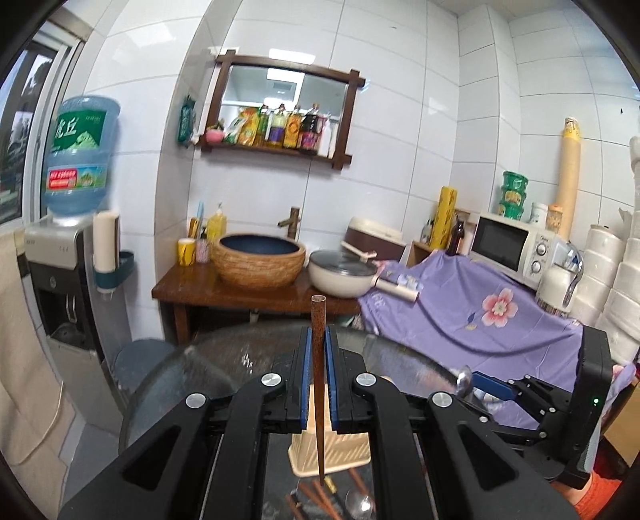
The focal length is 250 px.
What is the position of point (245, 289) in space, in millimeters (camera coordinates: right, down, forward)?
(-277, 76, 882)

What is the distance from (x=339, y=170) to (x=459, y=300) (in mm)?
848

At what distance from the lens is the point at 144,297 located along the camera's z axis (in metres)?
0.788

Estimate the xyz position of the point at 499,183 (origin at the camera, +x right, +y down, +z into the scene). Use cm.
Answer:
(96.6, -46.0, 99.8)

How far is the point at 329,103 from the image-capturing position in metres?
1.066

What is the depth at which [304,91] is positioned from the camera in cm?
101.6

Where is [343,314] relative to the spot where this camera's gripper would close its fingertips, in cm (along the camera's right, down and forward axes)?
(9.4, 13.9, 80.2)

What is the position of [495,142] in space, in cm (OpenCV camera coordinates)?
(95.9, -68.7, 94.5)

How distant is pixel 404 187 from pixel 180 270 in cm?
124.1

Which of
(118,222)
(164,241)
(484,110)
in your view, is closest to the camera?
(118,222)

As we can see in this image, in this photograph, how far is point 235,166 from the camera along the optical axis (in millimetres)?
1075

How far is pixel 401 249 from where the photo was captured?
116.5cm

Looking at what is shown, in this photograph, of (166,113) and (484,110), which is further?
(484,110)

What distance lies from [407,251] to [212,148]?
1246 millimetres

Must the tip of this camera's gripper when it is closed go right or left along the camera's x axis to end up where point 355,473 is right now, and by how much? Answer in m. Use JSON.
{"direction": "right", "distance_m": 0.058}

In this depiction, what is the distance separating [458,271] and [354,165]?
0.748 metres

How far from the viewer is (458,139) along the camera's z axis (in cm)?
123.1

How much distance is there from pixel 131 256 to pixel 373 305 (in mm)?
930

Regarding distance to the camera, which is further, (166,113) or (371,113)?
(371,113)

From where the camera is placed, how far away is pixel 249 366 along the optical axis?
1.695ft

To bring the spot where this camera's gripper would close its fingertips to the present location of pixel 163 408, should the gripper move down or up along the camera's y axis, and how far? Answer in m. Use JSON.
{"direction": "down", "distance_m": 0.225}

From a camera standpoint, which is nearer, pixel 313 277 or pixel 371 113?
pixel 313 277

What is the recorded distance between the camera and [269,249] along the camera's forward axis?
111.5 centimetres

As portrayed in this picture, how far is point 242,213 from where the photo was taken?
1159 millimetres

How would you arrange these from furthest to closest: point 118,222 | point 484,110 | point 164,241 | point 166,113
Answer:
point 484,110, point 164,241, point 166,113, point 118,222

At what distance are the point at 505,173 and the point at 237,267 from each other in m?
1.303

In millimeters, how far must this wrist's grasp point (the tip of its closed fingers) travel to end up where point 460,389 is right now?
169
